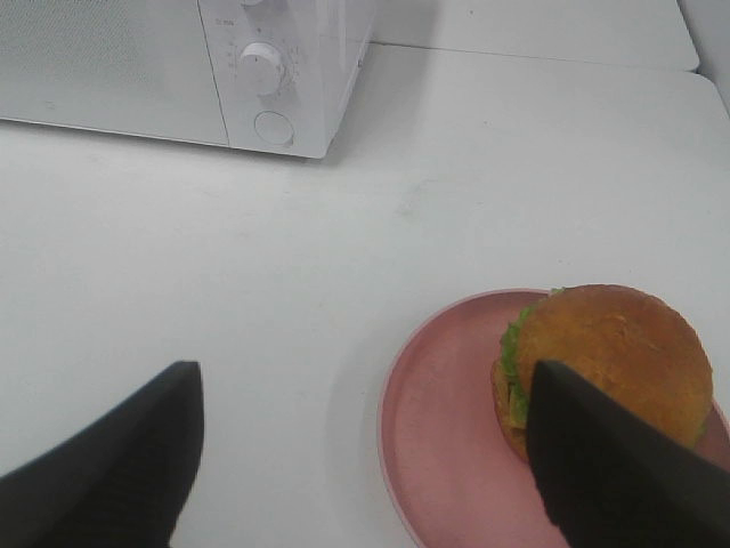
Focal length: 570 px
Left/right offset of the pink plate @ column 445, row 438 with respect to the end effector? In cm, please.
Right 5.6 cm.

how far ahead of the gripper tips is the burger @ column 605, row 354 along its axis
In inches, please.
5.3 in.

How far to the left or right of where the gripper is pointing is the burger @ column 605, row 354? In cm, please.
Right 11.8 cm.

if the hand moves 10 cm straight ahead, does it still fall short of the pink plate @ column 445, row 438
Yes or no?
Yes.

